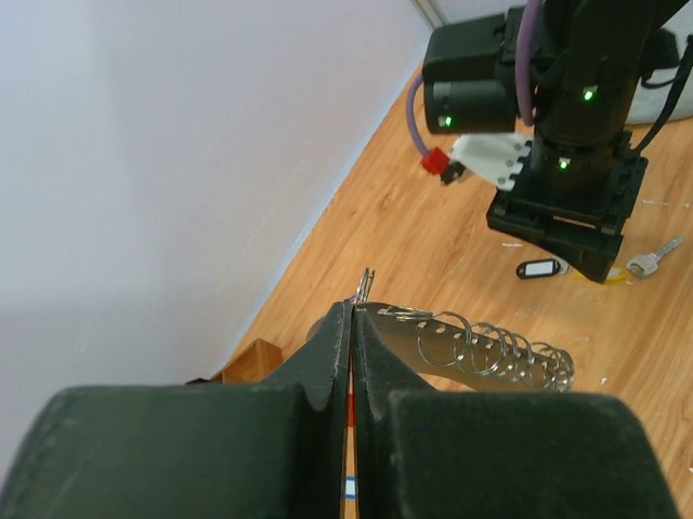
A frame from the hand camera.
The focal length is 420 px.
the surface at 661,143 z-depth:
448 millimetres
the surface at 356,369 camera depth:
92 millimetres
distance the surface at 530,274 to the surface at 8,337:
719 millimetres
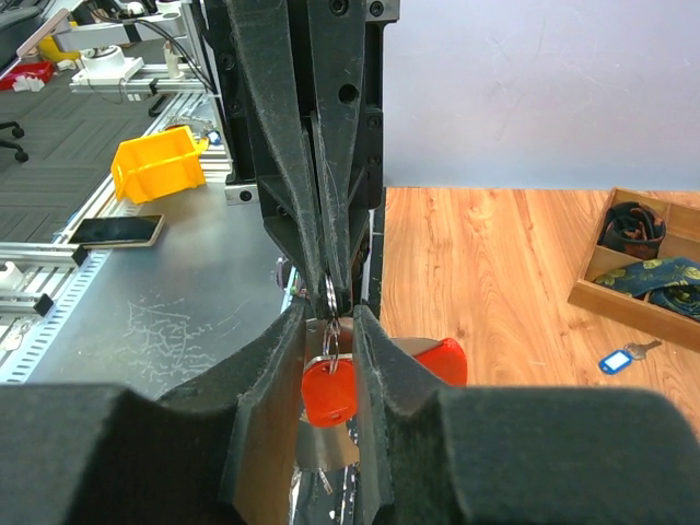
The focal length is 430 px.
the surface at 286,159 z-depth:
156 millimetres
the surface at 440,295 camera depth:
654 millimetres
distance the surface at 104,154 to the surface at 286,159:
2892 millimetres
